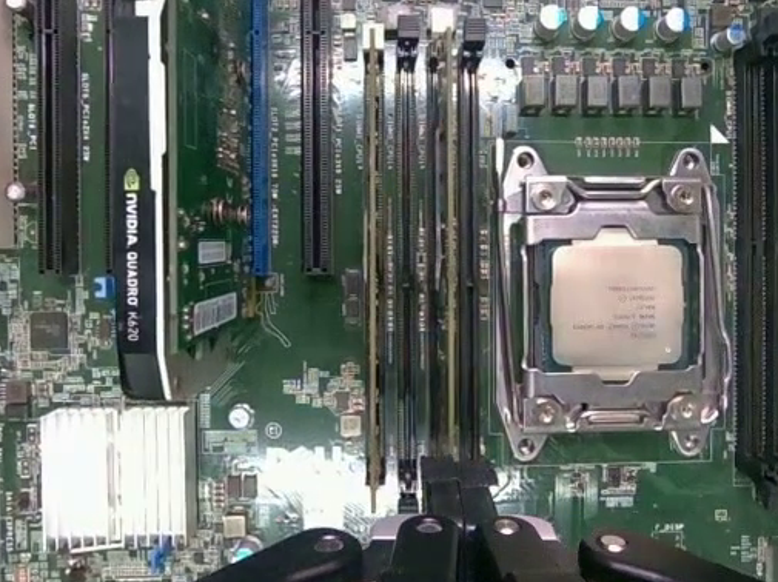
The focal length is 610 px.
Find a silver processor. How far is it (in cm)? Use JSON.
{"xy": [615, 307], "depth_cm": 19.5}
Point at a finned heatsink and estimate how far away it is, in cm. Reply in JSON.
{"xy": [116, 476], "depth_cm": 18.7}
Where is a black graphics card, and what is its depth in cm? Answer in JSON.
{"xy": [136, 182], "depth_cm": 12.8}
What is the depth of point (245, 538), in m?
0.197
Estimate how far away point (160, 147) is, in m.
0.128
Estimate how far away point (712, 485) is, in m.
0.204
